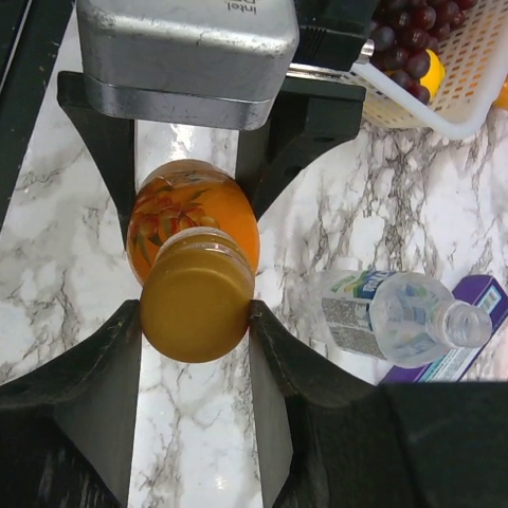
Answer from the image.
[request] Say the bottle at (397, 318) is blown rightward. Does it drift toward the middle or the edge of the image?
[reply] the edge
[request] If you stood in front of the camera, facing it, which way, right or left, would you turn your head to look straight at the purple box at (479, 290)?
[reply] left
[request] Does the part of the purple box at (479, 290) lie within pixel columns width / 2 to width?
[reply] yes
